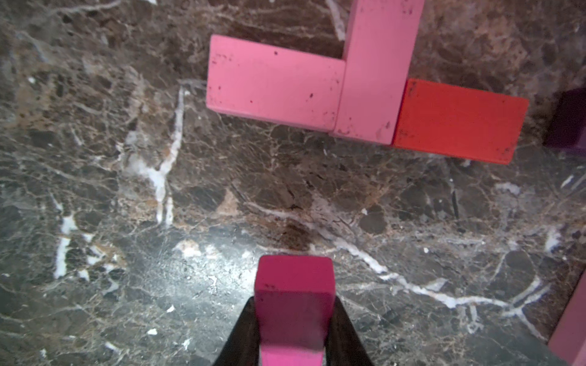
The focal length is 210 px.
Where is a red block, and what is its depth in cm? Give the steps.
Pixel: (456, 120)
Endpoints: (399, 111), (519, 133)
Span in the image = √((519 - 399)² + (133 - 111)²) = 122 px
True span ≈ 6.1 cm
Distance = focal length × true span / span in the image = 210 × 6.1 / 122 = 10.5 cm
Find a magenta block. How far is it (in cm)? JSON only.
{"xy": [294, 297], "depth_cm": 7.6}
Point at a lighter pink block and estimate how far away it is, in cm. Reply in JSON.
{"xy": [377, 69], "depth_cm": 9.6}
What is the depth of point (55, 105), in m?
0.105
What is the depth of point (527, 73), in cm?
11.0
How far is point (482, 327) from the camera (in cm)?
13.9
